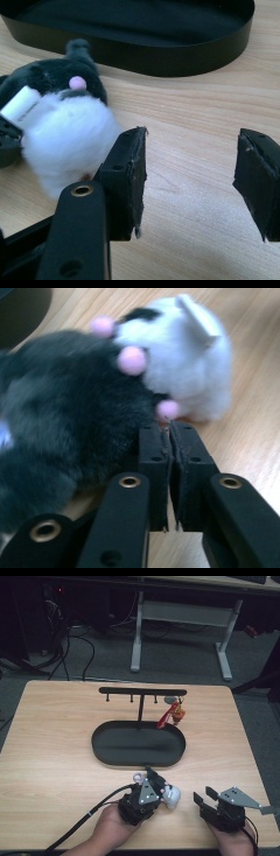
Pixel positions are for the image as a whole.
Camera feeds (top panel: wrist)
For the plush at pixel (64, 134) versus the point at (274, 110), closer to the camera is the plush at pixel (64, 134).
Of the point at (187, 266) and the point at (115, 106), the camera is farther from the point at (115, 106).
The distance from the plush at pixel (64, 134) to the tray wall at pixel (129, 47) is 11 cm.
The estimated depth of the point at (18, 251) from the camera is 7 cm.
distance from the point at (140, 71) to the point at (274, 110) is roughly 12 cm
In this image, the point at (140, 71) is behind the point at (279, 97) by roughly 4 cm.
From the look of it, the point at (206, 135) is 18 cm from the camera.
The photo places the tray wall at pixel (129, 47) at a depth of 22 cm.
